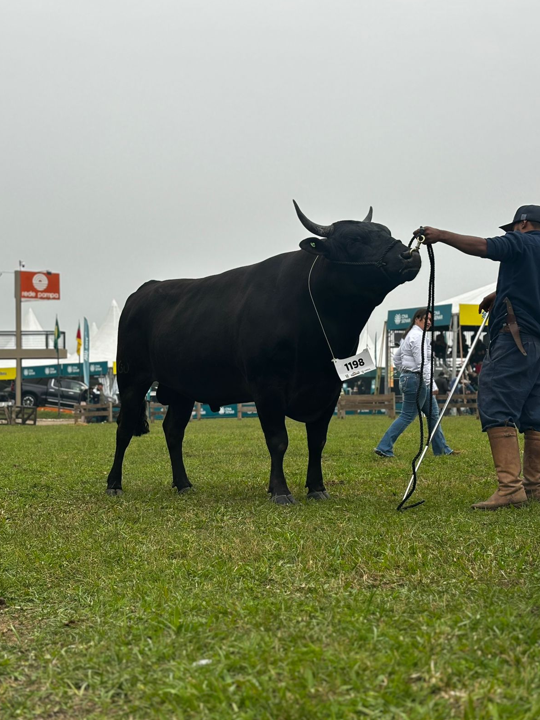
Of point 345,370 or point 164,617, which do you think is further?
point 345,370

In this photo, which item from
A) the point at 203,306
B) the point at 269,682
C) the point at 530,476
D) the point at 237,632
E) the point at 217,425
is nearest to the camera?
the point at 269,682

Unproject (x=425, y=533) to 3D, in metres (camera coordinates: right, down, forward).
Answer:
(0.88, 0.99, 4.86)

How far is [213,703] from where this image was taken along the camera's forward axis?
2.44m

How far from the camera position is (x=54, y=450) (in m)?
14.4

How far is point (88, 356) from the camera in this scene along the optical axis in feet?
162

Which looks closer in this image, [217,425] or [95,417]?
[217,425]

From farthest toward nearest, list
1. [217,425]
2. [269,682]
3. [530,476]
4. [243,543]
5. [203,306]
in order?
[217,425] → [203,306] → [530,476] → [243,543] → [269,682]

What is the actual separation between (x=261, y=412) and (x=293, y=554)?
2631 millimetres

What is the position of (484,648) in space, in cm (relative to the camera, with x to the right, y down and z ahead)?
(69, 92, 273)

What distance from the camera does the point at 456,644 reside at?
9.06 feet

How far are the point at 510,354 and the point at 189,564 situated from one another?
117 inches

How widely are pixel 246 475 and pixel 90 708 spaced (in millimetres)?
6820

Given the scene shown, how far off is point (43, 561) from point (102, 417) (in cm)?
2954

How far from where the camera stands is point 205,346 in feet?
25.1

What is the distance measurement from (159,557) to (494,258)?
310 cm

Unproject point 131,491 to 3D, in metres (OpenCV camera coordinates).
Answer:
(-1.32, 1.26, 8.15)

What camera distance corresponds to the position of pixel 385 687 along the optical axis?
246 cm

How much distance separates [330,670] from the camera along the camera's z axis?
102 inches

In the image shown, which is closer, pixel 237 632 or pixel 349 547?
pixel 237 632

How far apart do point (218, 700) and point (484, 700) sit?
2.46ft

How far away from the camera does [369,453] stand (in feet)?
39.9

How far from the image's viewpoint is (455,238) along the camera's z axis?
584cm
